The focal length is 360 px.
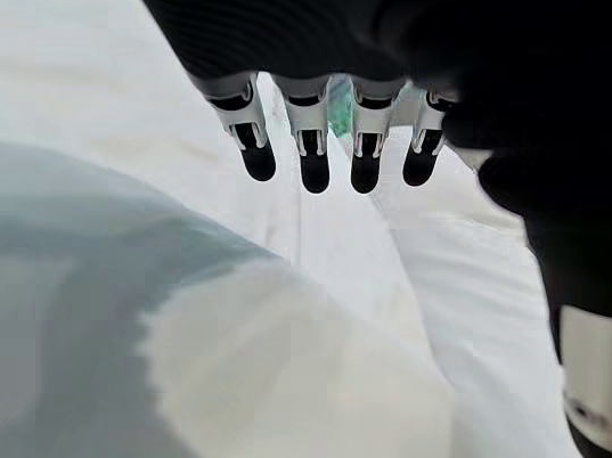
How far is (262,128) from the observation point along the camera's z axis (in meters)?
0.15

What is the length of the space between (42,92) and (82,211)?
0.253 ft

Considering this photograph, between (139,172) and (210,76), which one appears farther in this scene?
(139,172)

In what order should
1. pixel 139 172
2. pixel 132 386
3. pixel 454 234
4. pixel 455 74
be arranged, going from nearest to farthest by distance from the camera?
pixel 455 74 < pixel 132 386 < pixel 139 172 < pixel 454 234

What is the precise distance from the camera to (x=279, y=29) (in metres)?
0.07

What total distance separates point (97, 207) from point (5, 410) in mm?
98

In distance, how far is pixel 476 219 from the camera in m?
0.53

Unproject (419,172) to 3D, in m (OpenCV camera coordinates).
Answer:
(0.057, -0.028, 0.177)

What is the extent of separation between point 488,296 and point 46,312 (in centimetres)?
40.4

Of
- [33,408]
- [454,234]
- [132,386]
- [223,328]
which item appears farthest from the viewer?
[454,234]

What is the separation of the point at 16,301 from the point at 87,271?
0.03 meters

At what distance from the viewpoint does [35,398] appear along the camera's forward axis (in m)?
0.13

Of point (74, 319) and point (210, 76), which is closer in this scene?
point (210, 76)

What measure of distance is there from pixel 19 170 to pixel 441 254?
0.43 metres

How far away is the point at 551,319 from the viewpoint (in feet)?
0.22

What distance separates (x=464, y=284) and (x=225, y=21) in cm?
41.9

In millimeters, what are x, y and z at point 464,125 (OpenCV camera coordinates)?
(27, -17, 59)

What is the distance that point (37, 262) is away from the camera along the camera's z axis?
0.512ft

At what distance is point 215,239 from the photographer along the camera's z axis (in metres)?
0.23

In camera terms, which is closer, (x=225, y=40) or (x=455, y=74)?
(x=455, y=74)

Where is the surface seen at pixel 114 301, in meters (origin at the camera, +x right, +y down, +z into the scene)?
(-0.085, 0.033, 0.166)

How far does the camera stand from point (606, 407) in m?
0.06

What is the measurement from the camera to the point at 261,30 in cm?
7.2
